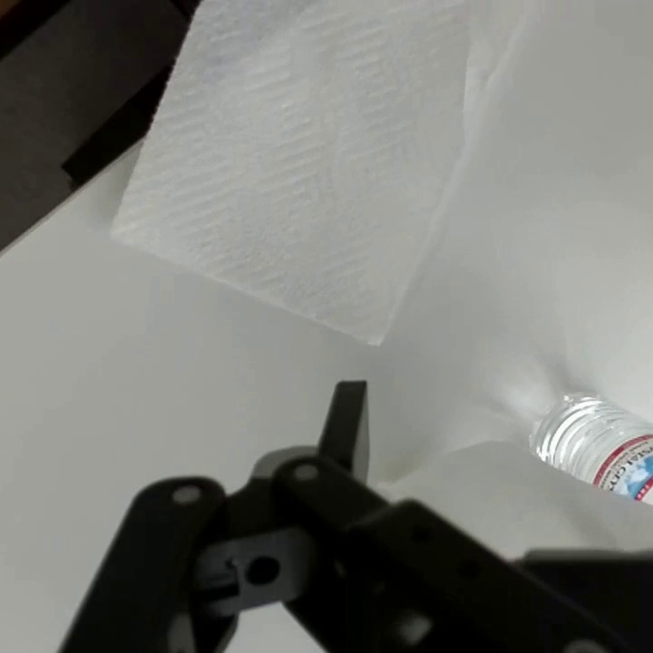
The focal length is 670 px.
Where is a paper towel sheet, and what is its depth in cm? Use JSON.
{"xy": [302, 171], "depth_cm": 35.8}
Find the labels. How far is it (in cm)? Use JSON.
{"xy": [648, 463], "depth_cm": 31.8}
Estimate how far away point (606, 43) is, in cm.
37.7
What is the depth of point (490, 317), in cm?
39.2
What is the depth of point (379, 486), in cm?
39.4
